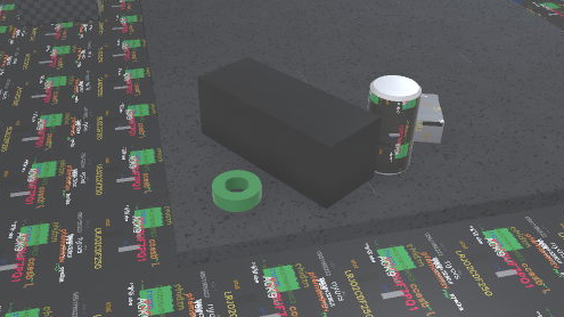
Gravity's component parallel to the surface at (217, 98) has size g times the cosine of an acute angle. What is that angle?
0°
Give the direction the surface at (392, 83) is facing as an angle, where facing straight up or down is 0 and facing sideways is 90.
0°
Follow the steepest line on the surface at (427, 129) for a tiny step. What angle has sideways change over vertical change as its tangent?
0°
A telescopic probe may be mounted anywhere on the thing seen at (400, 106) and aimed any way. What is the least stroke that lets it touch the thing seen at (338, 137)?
0.006 m
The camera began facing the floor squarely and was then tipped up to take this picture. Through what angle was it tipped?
55°
